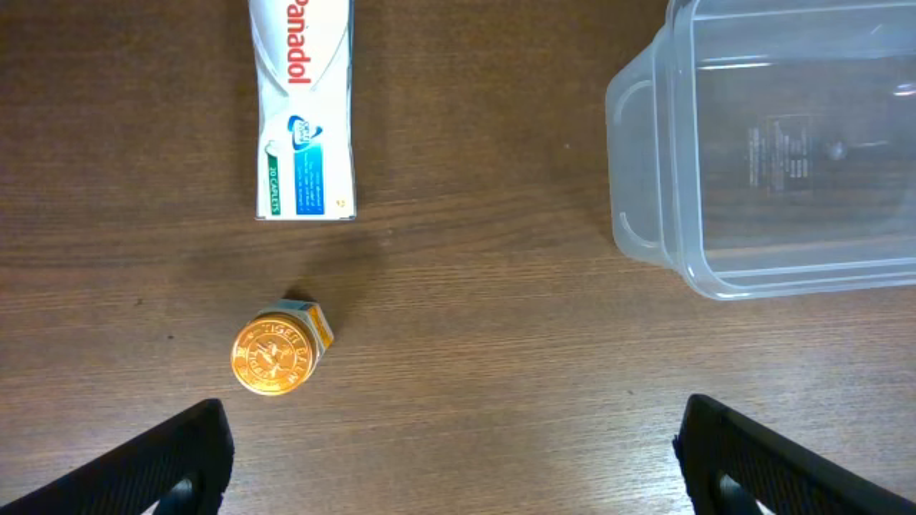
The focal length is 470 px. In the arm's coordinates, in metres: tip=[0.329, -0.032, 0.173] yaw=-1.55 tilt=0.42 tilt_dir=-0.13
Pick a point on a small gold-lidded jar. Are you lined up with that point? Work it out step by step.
Small gold-lidded jar: pixel (284, 341)
Where the gripper would land: (437, 302)
Offset right in the image ≈ -0.073 m
Offset up in the image ≈ -0.011 m
Image right, in the arm's axes = (cos(yaw), sin(yaw)) = (cos(-1.55), sin(-1.55)) = (0.021, -1.000)
Image up, in the arm's axes = (-sin(yaw), cos(yaw)) = (1.000, 0.021)
Move = offset right · image right + offset up · image up = -0.073 · (0.021, -1.000) + (-0.011) · (1.000, 0.021) = (-0.013, 0.073) m
Goal = tip + move = (0.329, -0.032) + (-0.013, 0.073) = (0.316, 0.041) m
Length of the move = √((-0.013)² + 0.073²) = 0.074 m
Lined up (within 0.02 m)? 0.074 ≥ 0.02, so no
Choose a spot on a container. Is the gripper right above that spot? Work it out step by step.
Container: pixel (762, 102)
Where the gripper would land: (437, 302)
Offset right in the image ≈ 0.203 m
Offset up in the image ≈ 0.125 m
Image right, in the arm's axes = (cos(yaw), sin(yaw)) = (cos(-1.55), sin(-1.55)) = (0.021, -1.000)
Image up, in the arm's axes = (-sin(yaw), cos(yaw)) = (1.000, 0.021)
Move = offset right · image right + offset up · image up = 0.203 · (0.021, -1.000) + 0.125 · (1.000, 0.021) = (0.129, -0.200) m
Goal = tip + move = (0.329, -0.032) + (0.129, -0.200) = (0.458, -0.232) m
Length of the move = √(0.129² + (-0.200)²) = 0.238 m
Lined up (within 0.02 m)? 0.238 ≥ 0.02, so no
